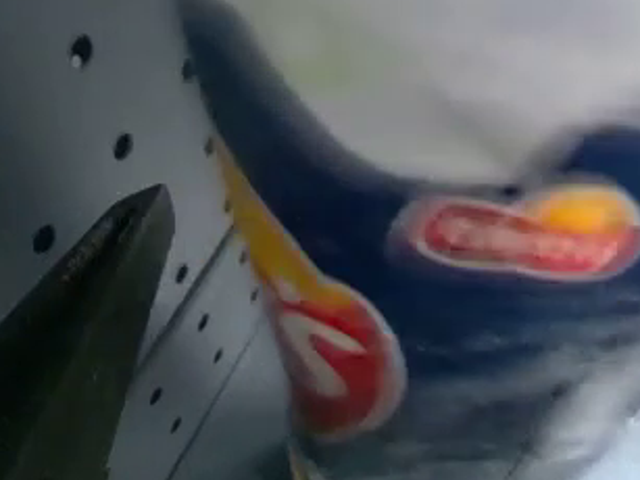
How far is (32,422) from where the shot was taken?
0.08 m

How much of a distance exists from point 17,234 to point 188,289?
0.07 meters

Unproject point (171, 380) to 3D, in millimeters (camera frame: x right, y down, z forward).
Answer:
(-41, 40, 201)

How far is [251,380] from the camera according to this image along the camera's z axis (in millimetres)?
238

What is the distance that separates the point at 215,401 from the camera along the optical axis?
231mm

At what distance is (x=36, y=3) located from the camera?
0.12 metres

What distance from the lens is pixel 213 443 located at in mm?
223

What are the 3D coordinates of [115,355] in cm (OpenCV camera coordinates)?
(-2.9, 1.7, 10.2)

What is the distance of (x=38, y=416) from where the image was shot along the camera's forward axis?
0.08 m

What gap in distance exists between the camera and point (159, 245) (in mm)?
120

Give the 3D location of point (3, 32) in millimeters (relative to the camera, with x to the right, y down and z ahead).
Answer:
(-49, -33, 114)

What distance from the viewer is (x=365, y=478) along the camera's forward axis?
0.367 feet

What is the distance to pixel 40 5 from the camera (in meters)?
0.12

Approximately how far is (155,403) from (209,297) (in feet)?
0.11
